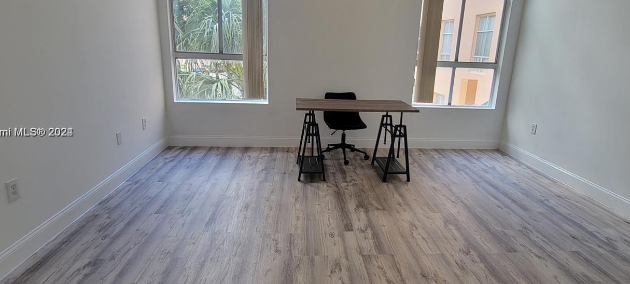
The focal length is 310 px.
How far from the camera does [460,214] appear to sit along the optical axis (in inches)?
99.9

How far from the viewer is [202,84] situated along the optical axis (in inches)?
158

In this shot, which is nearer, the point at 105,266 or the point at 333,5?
the point at 105,266

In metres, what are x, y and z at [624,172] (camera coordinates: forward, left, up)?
(2.58, -2.67, -0.26)

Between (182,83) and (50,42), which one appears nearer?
(50,42)

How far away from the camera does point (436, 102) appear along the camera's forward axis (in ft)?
13.8

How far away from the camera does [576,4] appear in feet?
9.90

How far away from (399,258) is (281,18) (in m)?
2.99

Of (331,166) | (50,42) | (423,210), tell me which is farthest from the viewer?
(331,166)

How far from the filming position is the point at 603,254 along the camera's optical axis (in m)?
2.05

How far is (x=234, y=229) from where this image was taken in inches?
88.2

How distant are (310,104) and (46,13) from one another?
2.15m

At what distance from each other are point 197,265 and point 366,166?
7.26 feet

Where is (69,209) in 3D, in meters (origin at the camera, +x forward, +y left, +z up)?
(2.24, 1.76, -0.48)

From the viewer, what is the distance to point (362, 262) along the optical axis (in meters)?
1.92

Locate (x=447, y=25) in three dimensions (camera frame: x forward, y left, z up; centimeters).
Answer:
(392, -173, 154)

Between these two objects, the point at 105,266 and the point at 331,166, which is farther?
the point at 331,166

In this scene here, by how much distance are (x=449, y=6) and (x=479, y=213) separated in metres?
2.71

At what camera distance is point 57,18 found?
2.08m

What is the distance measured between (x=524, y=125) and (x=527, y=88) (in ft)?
1.56

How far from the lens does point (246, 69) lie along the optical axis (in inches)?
152

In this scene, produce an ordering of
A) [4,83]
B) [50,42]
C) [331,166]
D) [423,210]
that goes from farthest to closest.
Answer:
1. [331,166]
2. [423,210]
3. [50,42]
4. [4,83]

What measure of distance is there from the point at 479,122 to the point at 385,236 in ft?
9.33
